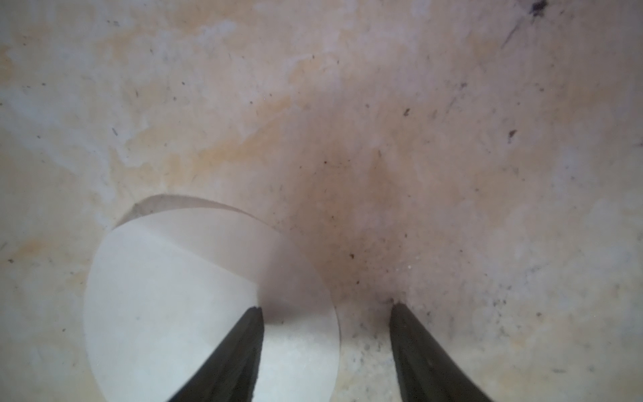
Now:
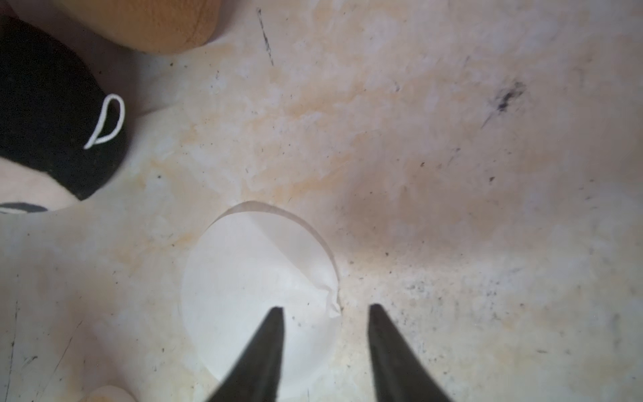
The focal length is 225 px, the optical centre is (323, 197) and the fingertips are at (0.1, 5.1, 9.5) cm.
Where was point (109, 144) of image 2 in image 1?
out of view
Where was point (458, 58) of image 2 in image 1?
out of view
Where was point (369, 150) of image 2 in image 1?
[320, 90]
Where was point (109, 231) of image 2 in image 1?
out of view
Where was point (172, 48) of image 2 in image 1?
out of view
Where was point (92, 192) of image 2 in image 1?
out of view
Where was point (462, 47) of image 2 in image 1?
out of view
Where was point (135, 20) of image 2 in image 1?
out of view
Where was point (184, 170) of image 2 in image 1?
[4, 134]
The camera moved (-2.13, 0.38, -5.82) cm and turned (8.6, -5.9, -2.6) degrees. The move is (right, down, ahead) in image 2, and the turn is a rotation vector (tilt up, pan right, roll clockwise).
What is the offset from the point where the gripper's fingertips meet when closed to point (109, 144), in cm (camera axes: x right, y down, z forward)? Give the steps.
In image 1: out of view, so can't triangulate
Estimated depth ≈ 15.5 cm
Right of the camera ≈ -14.8 cm
Down from the camera ≈ -3.4 cm
From the fingertips = (right, down, depth) − fingertips = (-14.8, -3.4, 15.5) − (0.1, 5.1, 9.5) = (-14.9, -8.5, 6.0) cm
Between the fingers? no
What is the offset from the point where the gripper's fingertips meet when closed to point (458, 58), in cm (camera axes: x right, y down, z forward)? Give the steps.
In image 1: out of view, so can't triangulate
Estimated depth ≈ 14.6 cm
Right of the camera ≈ 8.7 cm
Down from the camera ≈ -8.4 cm
From the fingertips = (right, down, depth) − fingertips = (8.7, -8.4, 14.6) − (0.1, 5.1, 9.5) = (8.6, -13.5, 5.1) cm
Between the fingers? no
